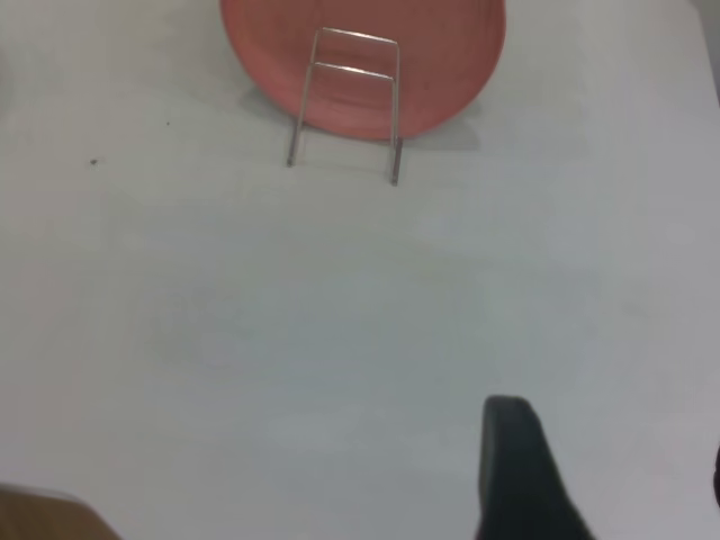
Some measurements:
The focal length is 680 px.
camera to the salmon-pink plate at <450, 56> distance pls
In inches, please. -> approx. 20.7 in
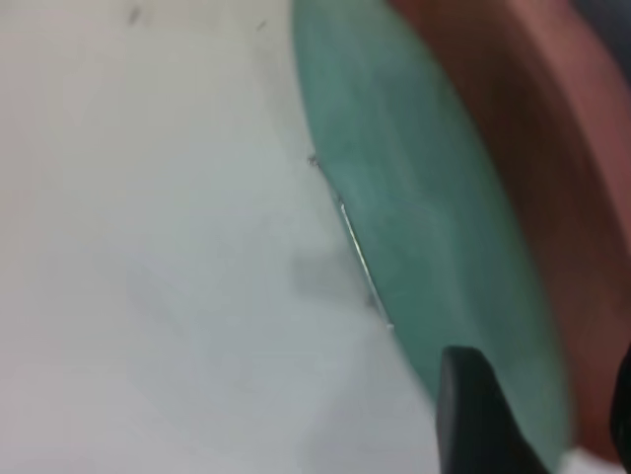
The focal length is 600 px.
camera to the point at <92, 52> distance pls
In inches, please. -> approx. 12.6 in
